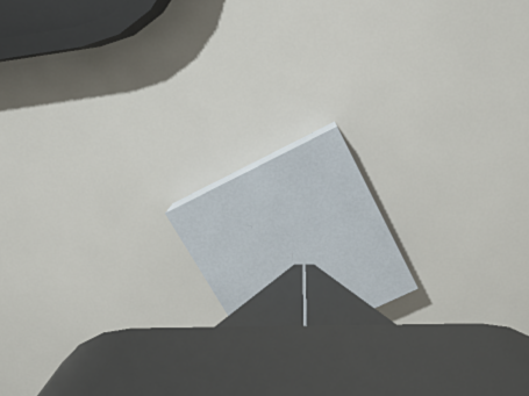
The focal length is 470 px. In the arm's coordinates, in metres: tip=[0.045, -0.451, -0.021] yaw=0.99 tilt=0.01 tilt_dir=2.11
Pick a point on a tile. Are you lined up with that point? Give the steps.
Tile: at (292, 225)
Spot straight below the gripper: (303, 256)
Error right in the picture ≈ -0.003 m
Error up in the picture ≈ 0.010 m
Picture right, in the arm's axes = (cos(yaw), sin(yaw)) = (cos(0.99), sin(0.99)) = (0.549, 0.836)
Picture up, in the arm's axes = (-sin(yaw), cos(yaw)) = (-0.836, 0.549)
Move = error right * picture right + error up * picture up = -0.003 * (0.549, 0.836) + 0.010 * (-0.836, 0.549) = (-0.010, 0.003) m
Goal = tip + move = (0.045, -0.451) + (-0.010, 0.003) = (0.035, -0.448) m
Length of the move = sqrt((-0.010)^2 + 0.003^2) = 0.010 m
Lined up (within 0.02 m)? 0.010 < 0.02, so yes
